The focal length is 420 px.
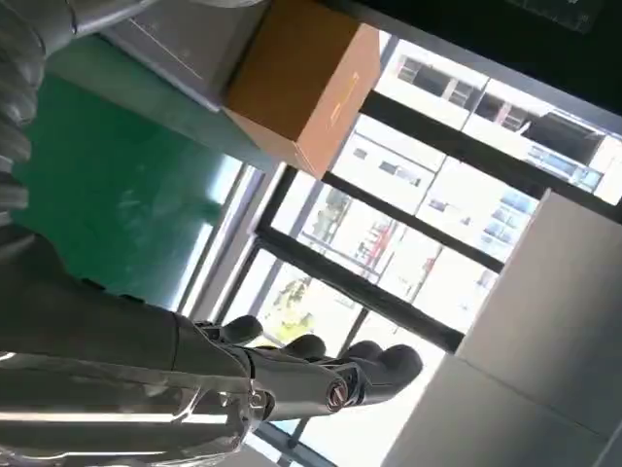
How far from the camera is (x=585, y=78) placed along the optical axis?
0.38m

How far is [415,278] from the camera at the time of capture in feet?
9.25

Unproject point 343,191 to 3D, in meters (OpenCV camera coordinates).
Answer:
(0.220, -0.287, 2.865)

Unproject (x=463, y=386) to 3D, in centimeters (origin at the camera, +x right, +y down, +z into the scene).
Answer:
(95.2, 96.0, 261.8)

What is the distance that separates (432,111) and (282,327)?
181.2 cm

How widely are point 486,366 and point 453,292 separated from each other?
1.625 ft

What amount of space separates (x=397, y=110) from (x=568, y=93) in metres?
2.50

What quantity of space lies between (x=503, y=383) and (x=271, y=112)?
103.95 inches

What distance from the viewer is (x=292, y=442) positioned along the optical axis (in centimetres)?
290.1

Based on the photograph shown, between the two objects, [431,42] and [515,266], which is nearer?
[431,42]

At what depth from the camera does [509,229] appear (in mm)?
2695

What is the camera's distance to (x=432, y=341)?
2.84 m

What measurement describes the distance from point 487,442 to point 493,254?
117.2cm

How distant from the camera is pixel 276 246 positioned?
9.723 feet

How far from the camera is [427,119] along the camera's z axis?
273.4 cm

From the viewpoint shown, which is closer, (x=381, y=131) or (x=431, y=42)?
(x=431, y=42)

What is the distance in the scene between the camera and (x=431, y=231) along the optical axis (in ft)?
9.11

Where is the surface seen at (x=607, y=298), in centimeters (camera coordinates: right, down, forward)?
(175.0, 38.2, 245.5)

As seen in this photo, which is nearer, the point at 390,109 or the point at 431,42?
the point at 431,42

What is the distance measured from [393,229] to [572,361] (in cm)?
133.2

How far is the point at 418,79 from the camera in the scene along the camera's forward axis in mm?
2753
